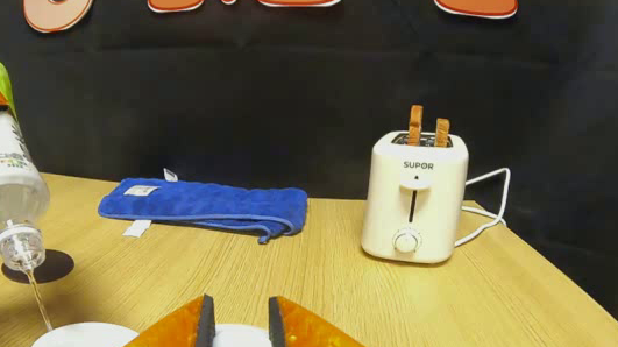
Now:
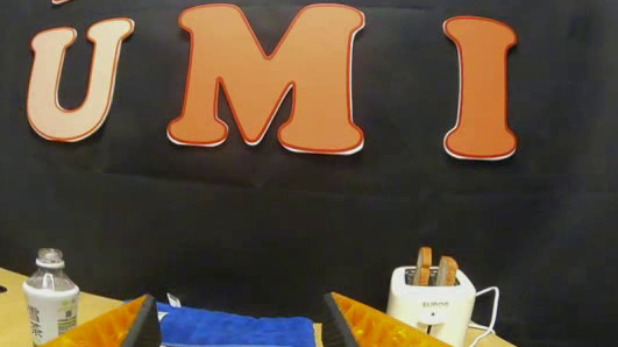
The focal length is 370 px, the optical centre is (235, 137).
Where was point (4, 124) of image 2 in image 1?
[4, 27]
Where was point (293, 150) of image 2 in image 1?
[271, 5]
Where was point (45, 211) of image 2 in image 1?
[49, 96]
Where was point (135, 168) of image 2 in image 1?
[124, 42]
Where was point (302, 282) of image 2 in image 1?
[292, 148]
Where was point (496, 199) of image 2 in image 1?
[497, 61]
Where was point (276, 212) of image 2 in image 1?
[259, 73]
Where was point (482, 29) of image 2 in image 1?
out of view
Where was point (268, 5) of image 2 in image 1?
out of view
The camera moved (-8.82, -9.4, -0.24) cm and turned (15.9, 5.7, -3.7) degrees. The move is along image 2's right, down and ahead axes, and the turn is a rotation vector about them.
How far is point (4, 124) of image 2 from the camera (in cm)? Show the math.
Same point in image 1: (4, 27)
Lens distortion: too large to triangulate
Depth by eye ≈ 78.0 cm
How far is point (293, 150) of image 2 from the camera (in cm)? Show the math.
Same point in image 1: (271, 5)
Lens distortion: too large to triangulate
Depth by eye ≈ 61.4 cm
